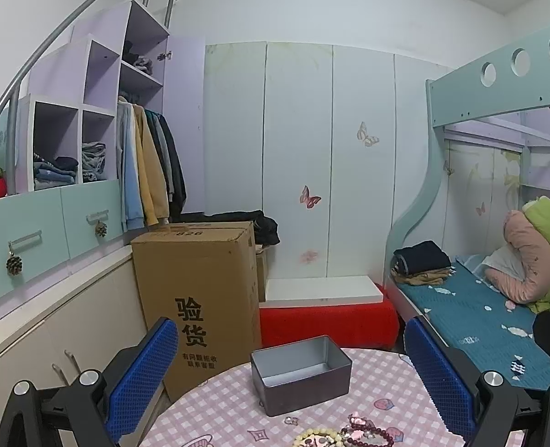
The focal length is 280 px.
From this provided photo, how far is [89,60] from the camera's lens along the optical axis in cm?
89.7

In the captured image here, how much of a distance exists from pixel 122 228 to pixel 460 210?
197.9 centimetres

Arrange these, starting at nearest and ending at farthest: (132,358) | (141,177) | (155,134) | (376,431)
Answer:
(132,358), (376,431), (141,177), (155,134)

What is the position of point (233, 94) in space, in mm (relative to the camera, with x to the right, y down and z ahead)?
(-255, -772, 1554)

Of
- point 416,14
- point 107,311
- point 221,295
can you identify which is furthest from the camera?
point 416,14

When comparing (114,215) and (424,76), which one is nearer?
(114,215)

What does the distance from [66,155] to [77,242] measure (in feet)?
1.050

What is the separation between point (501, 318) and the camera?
954 mm

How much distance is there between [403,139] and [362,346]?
1263mm

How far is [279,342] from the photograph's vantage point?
1.431m

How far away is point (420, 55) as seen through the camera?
146.3cm

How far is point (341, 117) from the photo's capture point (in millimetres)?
1563

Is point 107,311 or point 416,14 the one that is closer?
point 107,311

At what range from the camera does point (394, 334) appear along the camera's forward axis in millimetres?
1409

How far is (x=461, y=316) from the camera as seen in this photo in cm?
104.2

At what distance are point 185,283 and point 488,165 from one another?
6.578ft

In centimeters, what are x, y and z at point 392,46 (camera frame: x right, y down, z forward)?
(73.8, -117.0, 146.4)

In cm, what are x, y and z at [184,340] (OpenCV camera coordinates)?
(-37.7, 47.2, 104.4)

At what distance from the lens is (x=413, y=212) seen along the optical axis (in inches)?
63.72

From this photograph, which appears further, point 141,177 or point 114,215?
point 141,177

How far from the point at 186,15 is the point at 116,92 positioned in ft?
3.045

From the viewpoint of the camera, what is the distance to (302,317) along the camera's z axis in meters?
1.396

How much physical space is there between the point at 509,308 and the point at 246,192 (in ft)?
5.295
